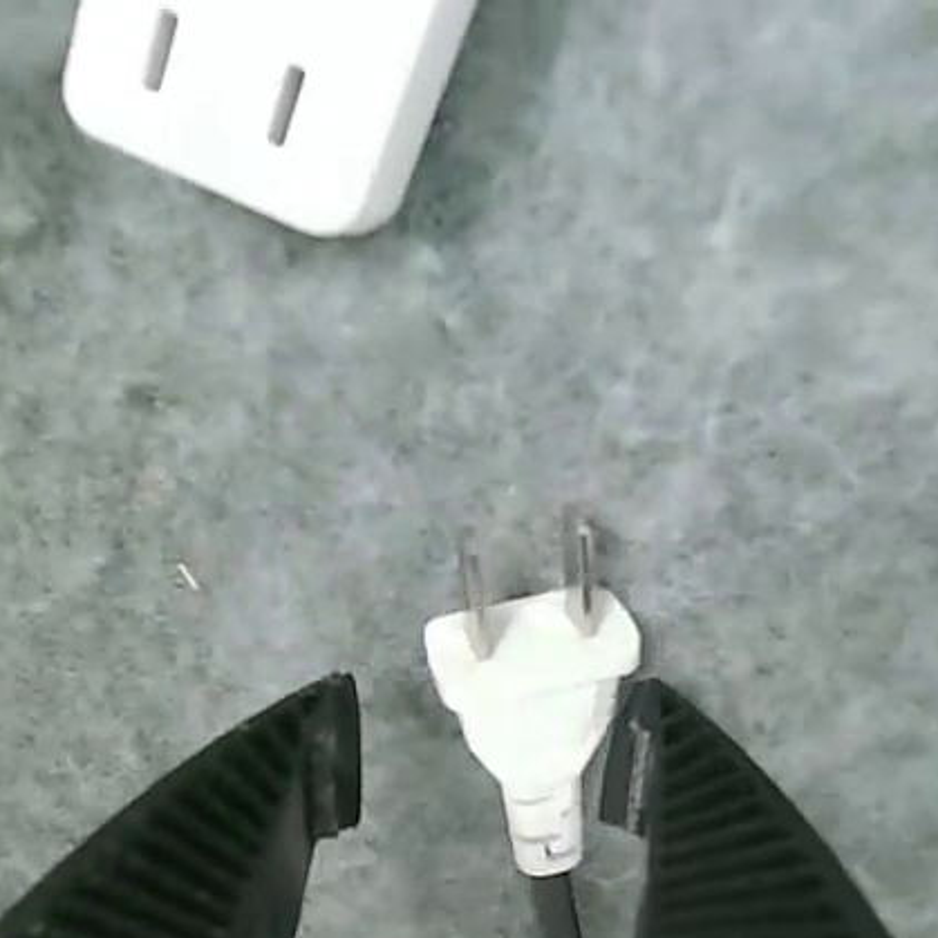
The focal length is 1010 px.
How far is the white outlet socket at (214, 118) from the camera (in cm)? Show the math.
Real size ≈ 3.4 cm
Opposite edges: (70, 118), (433, 118)
Size in pixels = 433 - 70 = 363 px
Distance from the camera = focal length * real size / size in pixels = 1010 * 3.4 / 363 = 9.5 cm
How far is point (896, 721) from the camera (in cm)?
13.2
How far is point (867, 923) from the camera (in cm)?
8.7
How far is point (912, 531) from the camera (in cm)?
12.0
